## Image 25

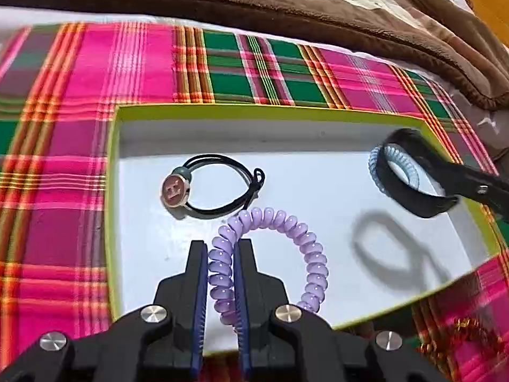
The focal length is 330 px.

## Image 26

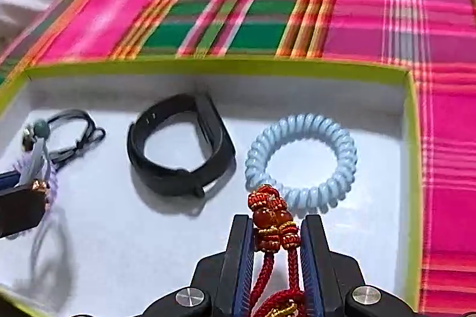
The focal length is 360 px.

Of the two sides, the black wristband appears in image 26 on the left.
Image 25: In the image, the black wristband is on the left.
